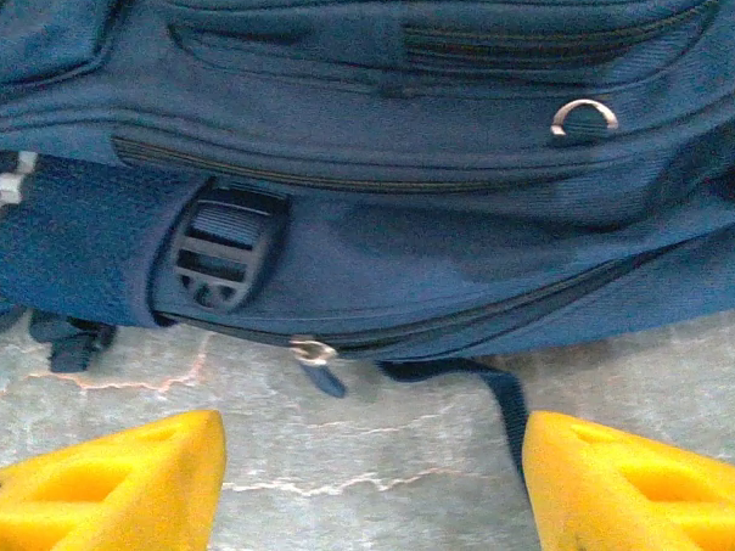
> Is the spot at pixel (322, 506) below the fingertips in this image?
Yep
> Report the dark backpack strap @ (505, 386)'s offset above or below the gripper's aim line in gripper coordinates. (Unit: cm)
Down: 4 cm
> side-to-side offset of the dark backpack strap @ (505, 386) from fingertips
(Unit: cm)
Right: 5 cm
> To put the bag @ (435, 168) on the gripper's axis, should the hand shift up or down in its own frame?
Up
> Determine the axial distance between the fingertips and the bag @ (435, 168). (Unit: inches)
Roughly 2 in
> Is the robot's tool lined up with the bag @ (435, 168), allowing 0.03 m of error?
Nope
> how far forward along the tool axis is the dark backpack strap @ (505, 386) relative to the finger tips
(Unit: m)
Roughly 0.06 m
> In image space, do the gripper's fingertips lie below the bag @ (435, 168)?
Yep
